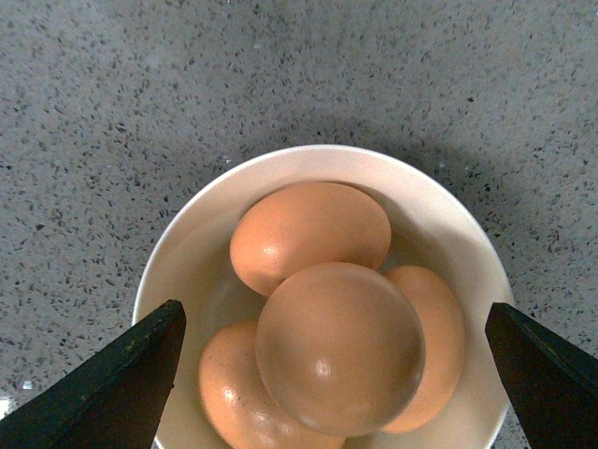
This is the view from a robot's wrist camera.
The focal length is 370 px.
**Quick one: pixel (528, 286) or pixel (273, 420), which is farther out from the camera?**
Pixel (528, 286)

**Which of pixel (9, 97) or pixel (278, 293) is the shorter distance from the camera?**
Pixel (278, 293)

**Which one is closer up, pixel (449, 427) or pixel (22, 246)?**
Pixel (449, 427)

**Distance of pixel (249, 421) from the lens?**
110 mm

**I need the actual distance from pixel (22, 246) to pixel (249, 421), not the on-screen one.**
122 mm

